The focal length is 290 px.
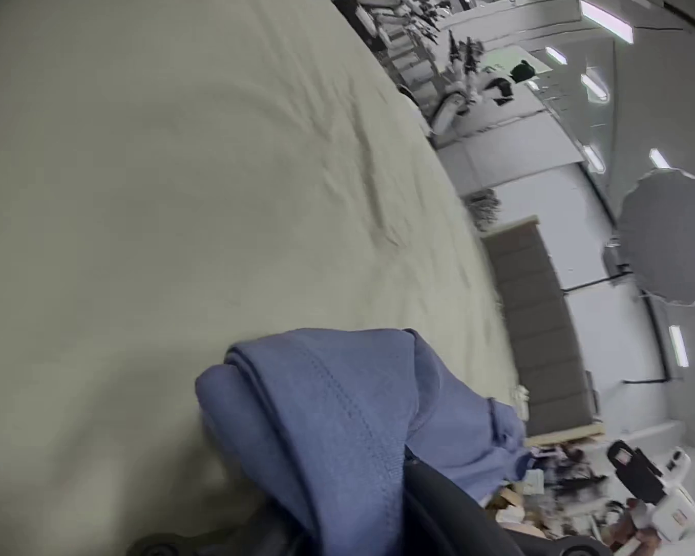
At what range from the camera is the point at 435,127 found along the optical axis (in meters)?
2.608

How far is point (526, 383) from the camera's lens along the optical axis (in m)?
1.133

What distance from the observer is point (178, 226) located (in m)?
0.106

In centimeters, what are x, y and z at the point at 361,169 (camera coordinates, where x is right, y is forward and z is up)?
(1.3, 29.6, 11.5)

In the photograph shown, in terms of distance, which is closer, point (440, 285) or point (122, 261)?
point (122, 261)

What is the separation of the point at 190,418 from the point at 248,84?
0.680 ft

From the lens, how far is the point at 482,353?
0.542 metres

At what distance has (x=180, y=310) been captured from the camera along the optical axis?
96 millimetres

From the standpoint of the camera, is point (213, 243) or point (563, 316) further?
point (563, 316)

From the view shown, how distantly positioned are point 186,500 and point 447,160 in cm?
387.5

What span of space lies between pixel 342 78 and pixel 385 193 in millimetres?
208

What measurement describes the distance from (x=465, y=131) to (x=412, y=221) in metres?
3.770

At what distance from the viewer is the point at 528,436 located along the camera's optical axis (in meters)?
1.017

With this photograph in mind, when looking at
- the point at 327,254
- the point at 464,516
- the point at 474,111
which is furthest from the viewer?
the point at 474,111

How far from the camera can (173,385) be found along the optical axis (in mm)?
83

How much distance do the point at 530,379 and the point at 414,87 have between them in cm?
520.8

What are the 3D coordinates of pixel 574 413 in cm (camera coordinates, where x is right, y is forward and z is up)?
(102.0, 93.4, -58.4)

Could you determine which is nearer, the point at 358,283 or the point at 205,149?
the point at 205,149

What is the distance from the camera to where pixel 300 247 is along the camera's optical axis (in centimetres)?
16.8

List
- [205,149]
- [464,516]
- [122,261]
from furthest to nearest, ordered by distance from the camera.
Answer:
[205,149]
[122,261]
[464,516]

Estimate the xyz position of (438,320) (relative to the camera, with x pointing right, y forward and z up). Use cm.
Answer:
(11.1, 34.2, -5.1)

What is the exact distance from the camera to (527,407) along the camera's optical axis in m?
1.068

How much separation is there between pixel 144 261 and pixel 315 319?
93 mm
